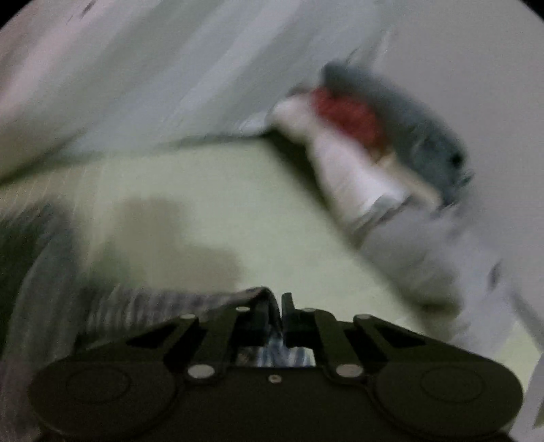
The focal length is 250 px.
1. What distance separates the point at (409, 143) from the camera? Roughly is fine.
About 10 inches
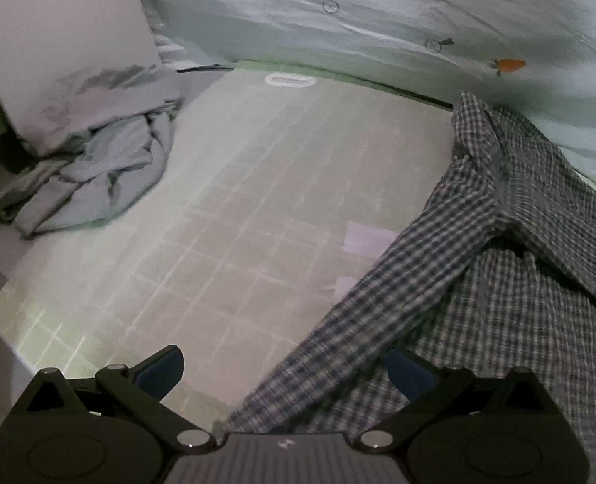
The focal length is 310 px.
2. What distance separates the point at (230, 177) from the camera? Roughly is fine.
About 14 inches
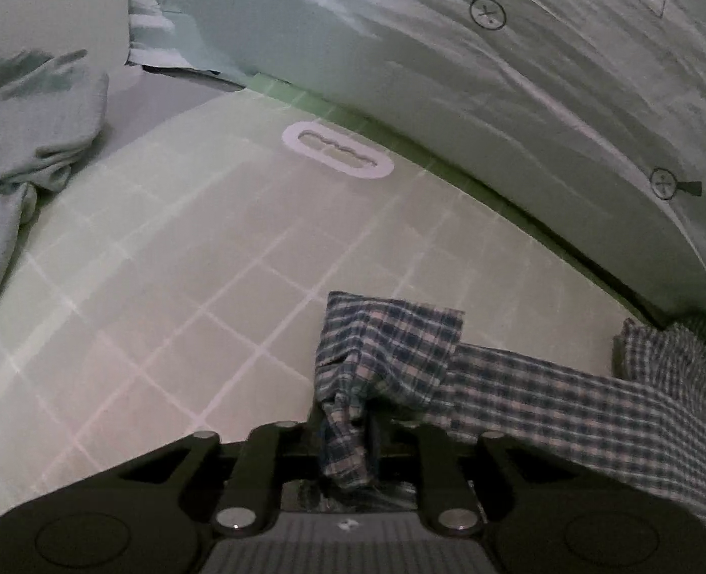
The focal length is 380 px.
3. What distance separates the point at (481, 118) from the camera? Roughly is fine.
About 10 inches
